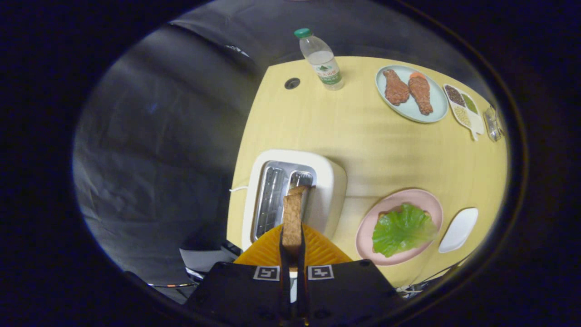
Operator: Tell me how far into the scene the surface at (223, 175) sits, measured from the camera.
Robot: Approximately 699 millimeters.
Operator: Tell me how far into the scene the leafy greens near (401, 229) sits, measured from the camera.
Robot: Approximately 220 millimeters.
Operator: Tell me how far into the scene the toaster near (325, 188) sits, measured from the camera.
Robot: Approximately 158 millimeters.
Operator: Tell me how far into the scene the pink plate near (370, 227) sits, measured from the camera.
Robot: Approximately 263 millimeters.
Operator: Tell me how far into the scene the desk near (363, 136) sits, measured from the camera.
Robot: Approximately 306 millimeters.
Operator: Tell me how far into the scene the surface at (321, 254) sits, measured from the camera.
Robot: Approximately 87 millimeters.
